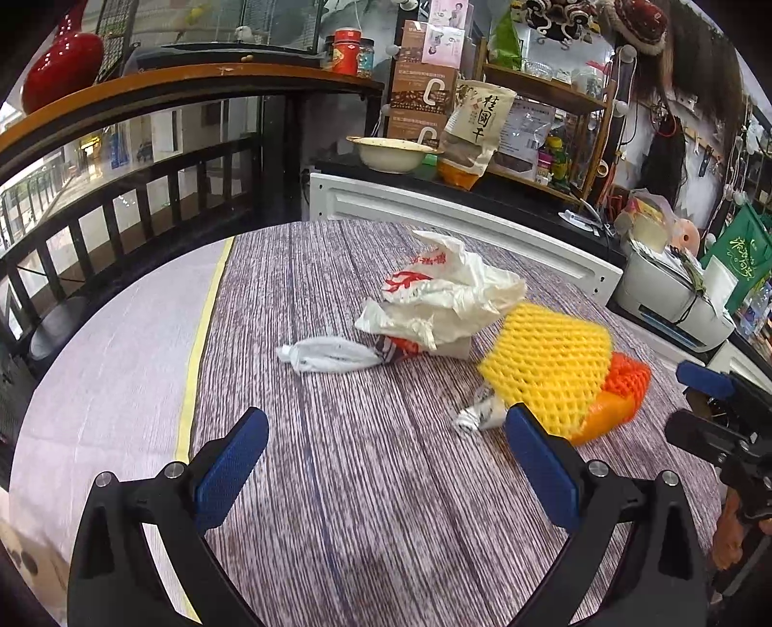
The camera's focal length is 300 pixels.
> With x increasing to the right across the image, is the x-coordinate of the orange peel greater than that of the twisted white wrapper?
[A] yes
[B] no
[A] yes
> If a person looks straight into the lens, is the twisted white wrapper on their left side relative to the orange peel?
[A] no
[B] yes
[A] no
